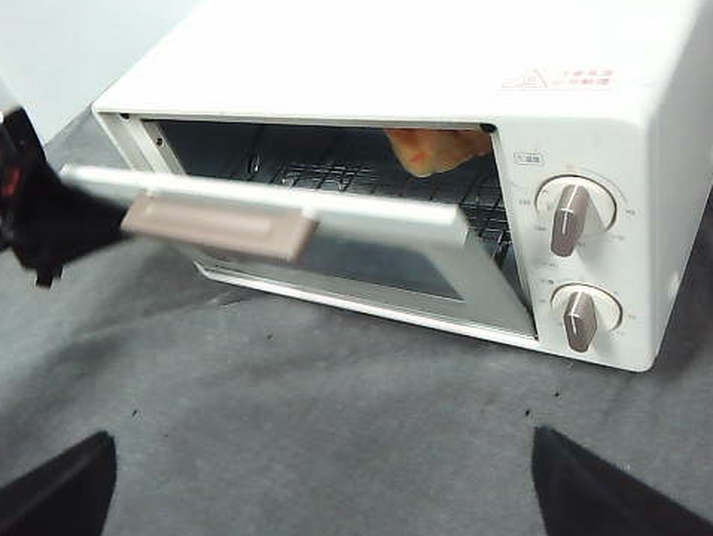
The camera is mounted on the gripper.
Please tell me the depth of point (381, 90) as seen from the camera. Round it.
36 cm

Estimate, in the real 3D scene, the distance from point (326, 79) to point (23, 73). Round it.
115 cm

Which one is closer up, point (456, 393) or point (700, 524)?
point (700, 524)

how far away is point (381, 90) from point (17, 142)
Round it.
23 cm

Point (23, 73) or point (29, 416): which one is nearer the camera?
point (29, 416)

Range to point (326, 79)? Round it.
39 cm

Let me know the depth of point (17, 142). Round it.
41 cm

